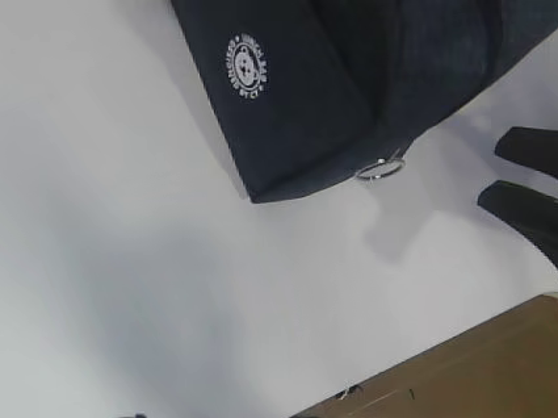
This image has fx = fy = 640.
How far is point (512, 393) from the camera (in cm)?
135.6
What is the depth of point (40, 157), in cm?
41.0
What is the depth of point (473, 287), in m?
0.481
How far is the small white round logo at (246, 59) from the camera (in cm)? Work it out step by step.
Actual size ≈ 3.6 cm
Edge pixels: (246, 34), (246, 97)
Size in pixels = 97 - 34 = 63 px
Depth = focal length * actual size / size in pixels = 640 * 3.6 / 63 = 36.6 cm
